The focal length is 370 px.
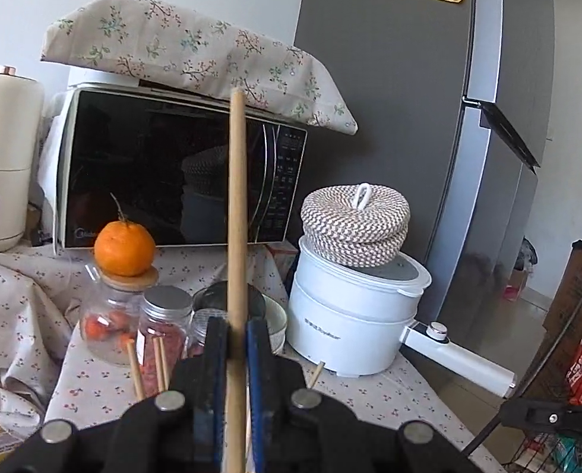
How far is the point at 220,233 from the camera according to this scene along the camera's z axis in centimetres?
66.8

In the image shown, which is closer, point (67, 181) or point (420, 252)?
point (67, 181)

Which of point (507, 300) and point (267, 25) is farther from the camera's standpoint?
point (507, 300)

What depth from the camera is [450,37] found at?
0.638 metres

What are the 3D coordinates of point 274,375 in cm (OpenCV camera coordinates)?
(-0.4, 3.5, 8.7)

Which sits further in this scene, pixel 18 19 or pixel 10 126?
pixel 18 19

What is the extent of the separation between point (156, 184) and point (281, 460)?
537 mm

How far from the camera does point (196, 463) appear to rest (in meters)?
0.064

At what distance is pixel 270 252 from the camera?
86.0 cm

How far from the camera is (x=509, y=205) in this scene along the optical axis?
894 millimetres

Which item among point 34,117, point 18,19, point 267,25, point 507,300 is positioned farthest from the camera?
point 507,300

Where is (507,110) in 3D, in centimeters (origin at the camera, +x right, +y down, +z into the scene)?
(48.0, -26.5, 66.0)

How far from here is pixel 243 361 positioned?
4.48 inches

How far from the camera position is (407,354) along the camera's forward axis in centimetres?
74.3

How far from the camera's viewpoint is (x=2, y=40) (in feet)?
1.650

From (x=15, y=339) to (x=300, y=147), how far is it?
0.626m

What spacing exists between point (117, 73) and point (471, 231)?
0.686 meters

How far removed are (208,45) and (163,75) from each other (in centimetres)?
9.3

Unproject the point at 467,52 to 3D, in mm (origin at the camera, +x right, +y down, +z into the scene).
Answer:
(374, -368, 618)

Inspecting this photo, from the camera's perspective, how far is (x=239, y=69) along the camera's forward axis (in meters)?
0.548

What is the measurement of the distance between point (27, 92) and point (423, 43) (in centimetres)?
77.1

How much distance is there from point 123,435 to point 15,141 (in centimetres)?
55.8

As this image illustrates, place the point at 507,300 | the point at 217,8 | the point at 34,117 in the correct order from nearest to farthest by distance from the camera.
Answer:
the point at 34,117 → the point at 217,8 → the point at 507,300
